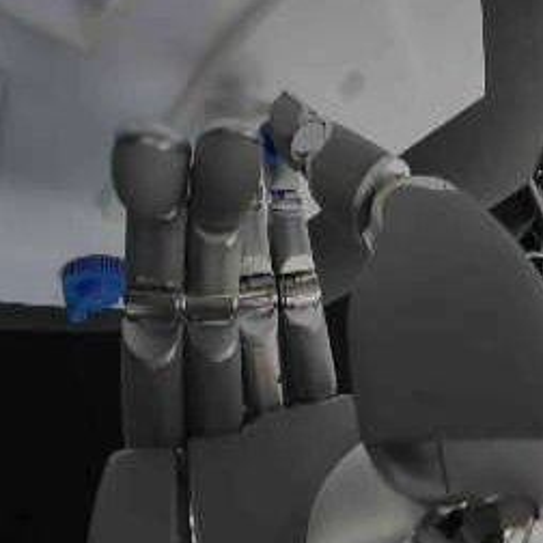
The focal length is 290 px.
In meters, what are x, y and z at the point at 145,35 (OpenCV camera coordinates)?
(-0.052, -0.070, 0.093)

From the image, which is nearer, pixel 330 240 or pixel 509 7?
pixel 509 7

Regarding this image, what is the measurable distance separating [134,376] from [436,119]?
0.224 metres

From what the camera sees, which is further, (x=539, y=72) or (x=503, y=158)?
(x=503, y=158)

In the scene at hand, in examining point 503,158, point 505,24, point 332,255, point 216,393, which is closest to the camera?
point 216,393

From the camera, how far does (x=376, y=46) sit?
117mm

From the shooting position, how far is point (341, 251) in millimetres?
394

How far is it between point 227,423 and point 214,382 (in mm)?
12

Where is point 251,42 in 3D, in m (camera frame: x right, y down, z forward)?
(-0.011, -0.074, 0.104)

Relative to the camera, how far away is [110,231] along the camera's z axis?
0.633ft

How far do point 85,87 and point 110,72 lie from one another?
0.045 ft

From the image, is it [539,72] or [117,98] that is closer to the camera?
[117,98]

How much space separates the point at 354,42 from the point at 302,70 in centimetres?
2.7

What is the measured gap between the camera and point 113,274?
0.217m

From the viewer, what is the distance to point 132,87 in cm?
11.0

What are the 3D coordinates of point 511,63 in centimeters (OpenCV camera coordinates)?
(17.2, -12.2, 13.8)

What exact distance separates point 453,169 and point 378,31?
0.710 feet

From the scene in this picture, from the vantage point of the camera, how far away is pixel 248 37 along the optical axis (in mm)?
102

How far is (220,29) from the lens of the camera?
0.098m

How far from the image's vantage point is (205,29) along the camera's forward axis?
0.318ft

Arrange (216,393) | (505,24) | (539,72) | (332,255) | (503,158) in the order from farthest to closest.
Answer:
(332,255), (503,158), (539,72), (505,24), (216,393)

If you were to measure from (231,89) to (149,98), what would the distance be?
3.8cm

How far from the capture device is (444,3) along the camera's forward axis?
9.8 cm
